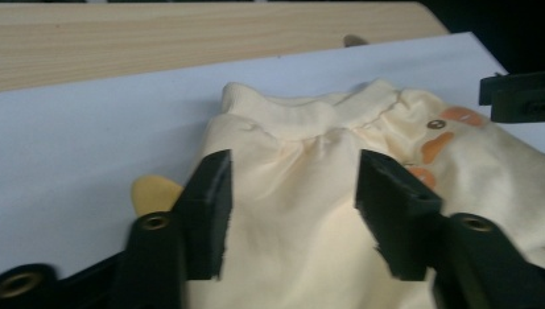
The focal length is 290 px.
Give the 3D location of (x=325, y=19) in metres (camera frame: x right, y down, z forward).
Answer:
(0.067, -0.173, 0.365)

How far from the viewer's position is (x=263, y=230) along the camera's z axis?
15.5cm

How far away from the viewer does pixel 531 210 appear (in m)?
0.193

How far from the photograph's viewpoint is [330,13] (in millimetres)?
376

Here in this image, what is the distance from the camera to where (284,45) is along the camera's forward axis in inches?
12.13

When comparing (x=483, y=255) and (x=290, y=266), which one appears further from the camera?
(x=290, y=266)

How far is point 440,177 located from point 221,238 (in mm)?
183

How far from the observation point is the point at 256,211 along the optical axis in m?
0.158

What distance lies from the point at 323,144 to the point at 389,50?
227 millimetres

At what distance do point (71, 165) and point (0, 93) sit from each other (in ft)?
0.195

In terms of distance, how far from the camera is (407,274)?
0.238ft

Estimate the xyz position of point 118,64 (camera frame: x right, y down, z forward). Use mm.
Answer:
(-120, -70, 220)

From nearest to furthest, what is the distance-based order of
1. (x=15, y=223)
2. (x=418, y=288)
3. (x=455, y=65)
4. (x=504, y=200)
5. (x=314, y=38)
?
(x=15, y=223) < (x=418, y=288) < (x=504, y=200) < (x=314, y=38) < (x=455, y=65)

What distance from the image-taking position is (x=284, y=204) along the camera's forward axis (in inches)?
6.40

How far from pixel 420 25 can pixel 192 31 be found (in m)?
0.387

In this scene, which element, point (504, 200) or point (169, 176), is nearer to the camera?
point (169, 176)

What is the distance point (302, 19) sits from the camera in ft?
1.136

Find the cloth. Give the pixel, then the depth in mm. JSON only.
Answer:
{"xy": [294, 155], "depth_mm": 185}
